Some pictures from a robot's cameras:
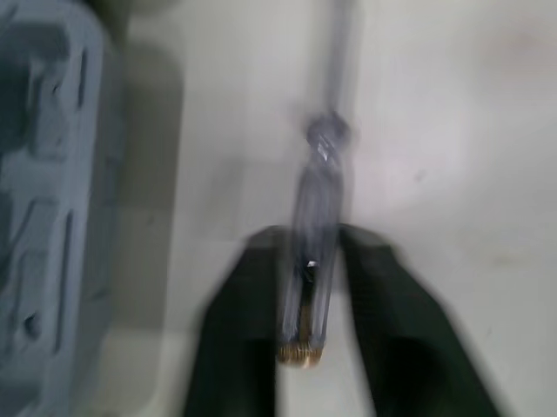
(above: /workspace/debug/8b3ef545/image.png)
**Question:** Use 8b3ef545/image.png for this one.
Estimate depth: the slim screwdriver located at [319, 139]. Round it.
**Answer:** 10 cm.

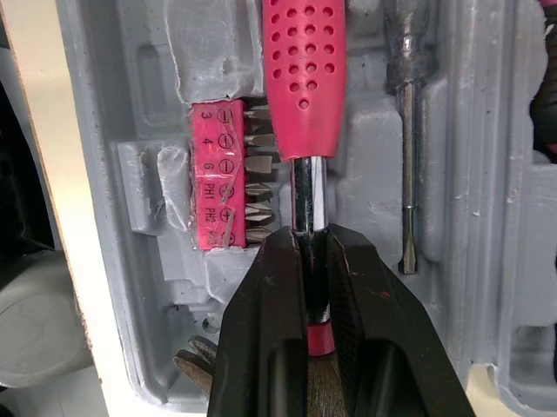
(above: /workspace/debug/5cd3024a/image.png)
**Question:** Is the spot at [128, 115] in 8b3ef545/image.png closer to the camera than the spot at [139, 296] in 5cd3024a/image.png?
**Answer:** Yes.

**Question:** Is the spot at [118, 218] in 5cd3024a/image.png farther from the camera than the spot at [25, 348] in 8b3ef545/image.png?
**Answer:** Yes.

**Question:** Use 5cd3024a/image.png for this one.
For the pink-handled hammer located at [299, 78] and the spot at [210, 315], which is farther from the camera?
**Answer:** The spot at [210, 315].

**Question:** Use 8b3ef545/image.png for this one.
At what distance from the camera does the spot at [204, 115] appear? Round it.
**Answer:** 10 cm.

